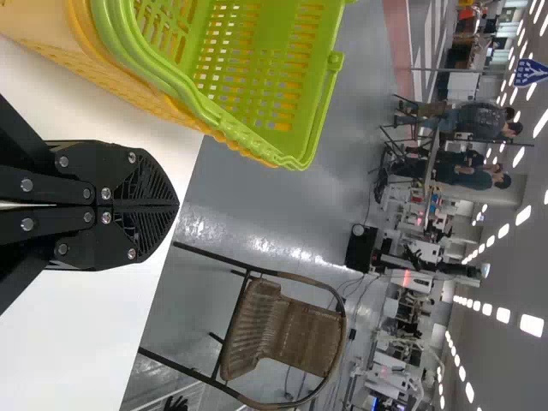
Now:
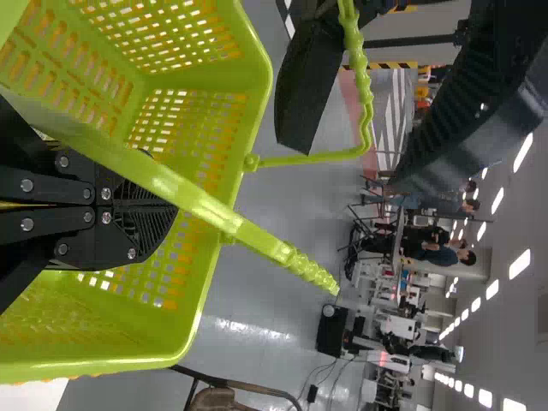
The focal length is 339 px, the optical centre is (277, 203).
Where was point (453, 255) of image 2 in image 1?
[488, 178]
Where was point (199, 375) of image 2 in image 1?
[253, 267]
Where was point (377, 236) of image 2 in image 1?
[408, 160]
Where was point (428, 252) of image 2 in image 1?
[461, 175]
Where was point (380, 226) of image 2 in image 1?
[410, 150]
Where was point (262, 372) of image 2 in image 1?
hidden
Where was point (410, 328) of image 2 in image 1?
[434, 252]
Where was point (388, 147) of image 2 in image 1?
[424, 64]
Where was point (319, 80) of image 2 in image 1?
out of view
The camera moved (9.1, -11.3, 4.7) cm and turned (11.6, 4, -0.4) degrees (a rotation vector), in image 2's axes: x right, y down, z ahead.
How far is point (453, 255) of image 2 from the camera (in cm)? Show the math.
Same point in image 1: (488, 178)
Lens distortion: small
Corrected for the turn = (488, 178) rotated by (-11.6, -4, 0.4) degrees = (457, 248)
Disparity in y = 248 - 255 = -7 px, too small to triangulate
Depth ≈ 520.0 cm
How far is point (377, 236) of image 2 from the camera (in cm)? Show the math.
Same point in image 1: (408, 160)
Lens distortion: small
Corrected for the turn = (408, 160) rotated by (-11.6, -4, 0.4) degrees = (381, 230)
Disparity in y = 230 - 236 = -6 px, too small to triangulate
Depth ≈ 549.0 cm
